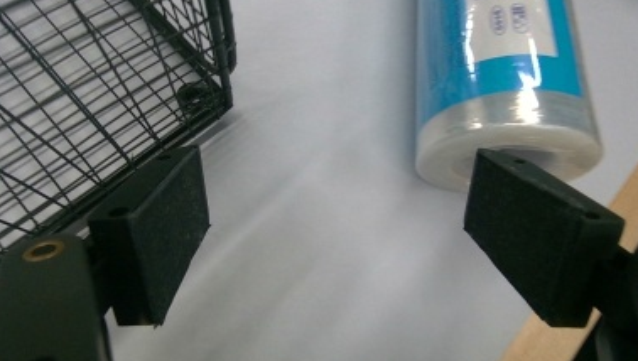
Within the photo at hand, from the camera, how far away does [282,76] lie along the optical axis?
17.4 cm

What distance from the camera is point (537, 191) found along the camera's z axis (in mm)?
81

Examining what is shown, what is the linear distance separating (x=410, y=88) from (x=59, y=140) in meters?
0.159

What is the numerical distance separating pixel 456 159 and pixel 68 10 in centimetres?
19.0

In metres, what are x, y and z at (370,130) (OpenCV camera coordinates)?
(0.024, -0.023, 0.170)

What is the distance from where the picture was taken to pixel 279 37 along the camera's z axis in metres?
0.181

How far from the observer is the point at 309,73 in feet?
0.577

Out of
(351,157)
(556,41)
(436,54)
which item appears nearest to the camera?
(556,41)

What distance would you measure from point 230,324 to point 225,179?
58 millimetres

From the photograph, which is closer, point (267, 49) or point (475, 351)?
point (475, 351)

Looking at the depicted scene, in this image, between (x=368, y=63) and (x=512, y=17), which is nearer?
(x=512, y=17)

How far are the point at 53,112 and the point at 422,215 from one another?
165mm

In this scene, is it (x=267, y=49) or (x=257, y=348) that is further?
(x=267, y=49)

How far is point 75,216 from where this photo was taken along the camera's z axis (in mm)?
142

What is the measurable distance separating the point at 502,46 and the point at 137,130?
0.479 feet

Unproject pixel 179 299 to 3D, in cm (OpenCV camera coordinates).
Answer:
(-5.3, 4.5, 13.9)

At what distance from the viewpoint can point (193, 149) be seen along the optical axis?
98 mm

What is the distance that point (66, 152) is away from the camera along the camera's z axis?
0.145 metres

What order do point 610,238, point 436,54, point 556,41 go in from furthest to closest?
point 436,54 → point 556,41 → point 610,238

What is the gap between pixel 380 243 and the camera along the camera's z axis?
0.154 m

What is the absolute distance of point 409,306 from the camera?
0.147 m

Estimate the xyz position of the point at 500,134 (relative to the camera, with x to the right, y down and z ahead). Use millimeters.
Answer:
(58, -15, 118)

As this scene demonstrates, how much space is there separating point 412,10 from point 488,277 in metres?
0.138
